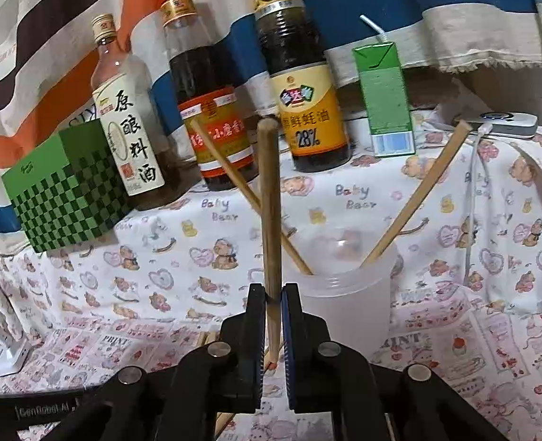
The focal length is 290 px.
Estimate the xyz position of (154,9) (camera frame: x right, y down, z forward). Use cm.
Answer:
(-13.5, -24.2, 25.1)

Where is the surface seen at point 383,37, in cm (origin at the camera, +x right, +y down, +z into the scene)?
(11.6, -18.7, 24.0)

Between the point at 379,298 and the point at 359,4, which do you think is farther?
the point at 359,4

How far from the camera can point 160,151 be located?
314mm

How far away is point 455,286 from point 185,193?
32.5cm

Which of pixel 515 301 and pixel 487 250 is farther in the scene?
pixel 515 301

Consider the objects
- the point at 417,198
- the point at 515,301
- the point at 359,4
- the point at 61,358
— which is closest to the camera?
the point at 417,198

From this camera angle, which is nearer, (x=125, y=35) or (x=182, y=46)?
(x=182, y=46)

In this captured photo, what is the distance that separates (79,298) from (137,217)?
214mm

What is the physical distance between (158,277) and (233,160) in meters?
0.173

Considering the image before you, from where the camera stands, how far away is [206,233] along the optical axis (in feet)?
0.979

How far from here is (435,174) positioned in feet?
0.427

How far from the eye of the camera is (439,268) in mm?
276

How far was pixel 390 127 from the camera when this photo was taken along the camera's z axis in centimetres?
24.1

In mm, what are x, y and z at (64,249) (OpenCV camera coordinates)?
(-303, 44, 347)

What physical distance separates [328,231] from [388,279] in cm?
8.7

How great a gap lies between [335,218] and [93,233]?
273 millimetres

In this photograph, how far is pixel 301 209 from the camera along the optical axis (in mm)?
271

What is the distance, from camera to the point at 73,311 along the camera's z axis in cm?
40.4

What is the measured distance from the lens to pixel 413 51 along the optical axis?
0.246 metres

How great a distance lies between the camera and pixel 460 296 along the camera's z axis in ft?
0.782

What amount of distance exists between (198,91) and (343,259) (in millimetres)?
221

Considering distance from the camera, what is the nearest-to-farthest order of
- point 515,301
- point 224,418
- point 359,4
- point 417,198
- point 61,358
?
point 417,198
point 224,418
point 359,4
point 515,301
point 61,358
